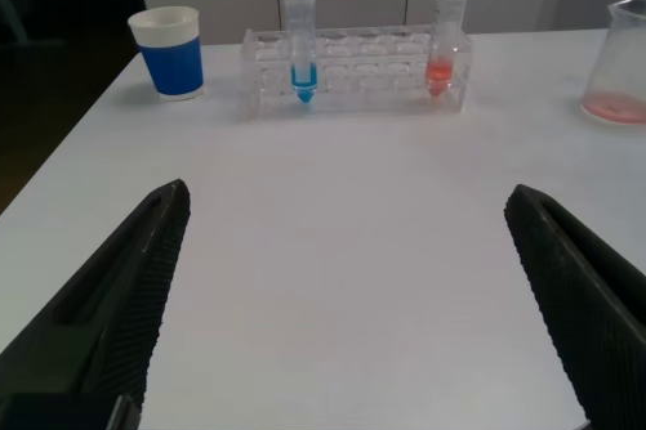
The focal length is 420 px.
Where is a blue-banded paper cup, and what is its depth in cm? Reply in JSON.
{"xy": [165, 26], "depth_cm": 44.0}
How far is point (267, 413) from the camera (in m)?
0.22
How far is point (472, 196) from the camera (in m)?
0.35
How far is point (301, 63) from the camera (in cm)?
43.0
